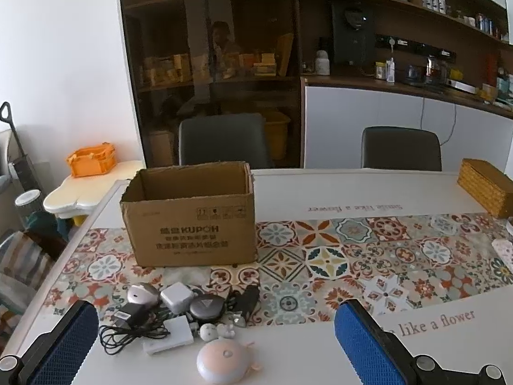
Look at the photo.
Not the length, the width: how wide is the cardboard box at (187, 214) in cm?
23.5
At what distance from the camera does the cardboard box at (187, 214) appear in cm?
48.6
